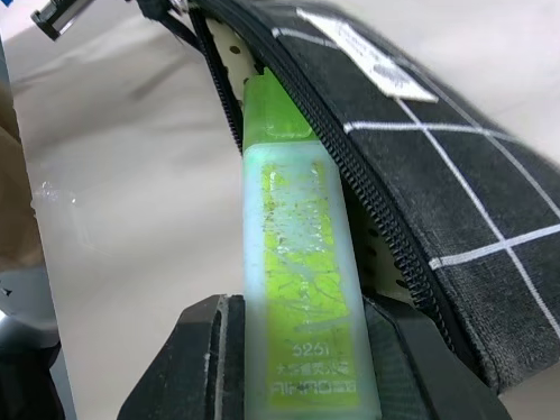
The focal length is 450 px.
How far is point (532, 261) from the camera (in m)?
0.114
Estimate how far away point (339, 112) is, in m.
0.118
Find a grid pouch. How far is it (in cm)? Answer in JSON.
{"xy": [457, 206], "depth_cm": 11.5}
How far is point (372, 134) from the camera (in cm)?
11.8
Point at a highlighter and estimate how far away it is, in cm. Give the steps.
Position in the image: (299, 262)
Edges: (244, 268), (357, 267)
Size in pixels = sqrt((357 - 244)^2 + (268 - 267)^2) = 113 px
True size ≈ 2.4 cm
Distance from the camera = focal length * true size / size in pixels = 450 * 2.4 / 113 = 9.6 cm
